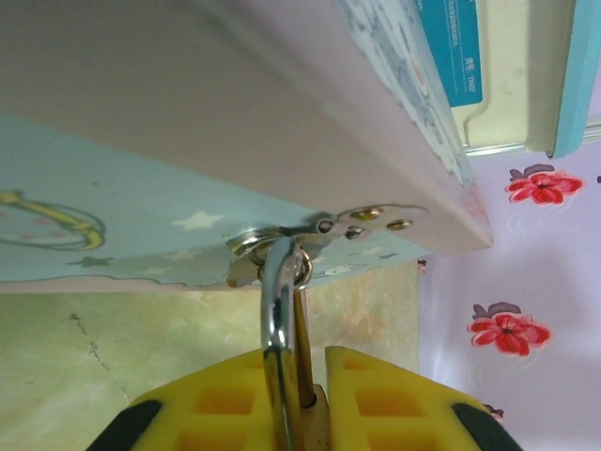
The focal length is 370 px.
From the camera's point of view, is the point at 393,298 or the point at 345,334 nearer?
the point at 345,334

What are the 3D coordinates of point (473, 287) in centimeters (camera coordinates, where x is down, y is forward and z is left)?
(11.2, 65.7, -31.0)

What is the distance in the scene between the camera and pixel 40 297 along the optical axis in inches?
3.98

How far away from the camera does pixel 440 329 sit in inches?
25.65

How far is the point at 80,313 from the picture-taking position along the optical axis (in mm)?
110

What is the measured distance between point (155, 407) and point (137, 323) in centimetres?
7.3

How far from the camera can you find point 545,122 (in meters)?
0.28

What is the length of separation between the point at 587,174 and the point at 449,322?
0.36 metres

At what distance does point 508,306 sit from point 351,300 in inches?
16.96

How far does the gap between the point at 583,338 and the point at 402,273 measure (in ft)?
1.01

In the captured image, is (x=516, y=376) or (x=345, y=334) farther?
(x=516, y=376)

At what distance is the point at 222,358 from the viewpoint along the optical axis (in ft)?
0.55

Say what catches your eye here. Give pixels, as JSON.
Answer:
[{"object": "tin", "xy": [142, 226]}]

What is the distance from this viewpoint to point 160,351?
13.6 centimetres

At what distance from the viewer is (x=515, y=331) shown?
0.60m

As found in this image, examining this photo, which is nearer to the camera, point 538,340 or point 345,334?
point 345,334

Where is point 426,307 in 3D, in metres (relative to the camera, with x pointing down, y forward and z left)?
(0.152, 0.678, -0.233)

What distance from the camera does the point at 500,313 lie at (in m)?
0.62
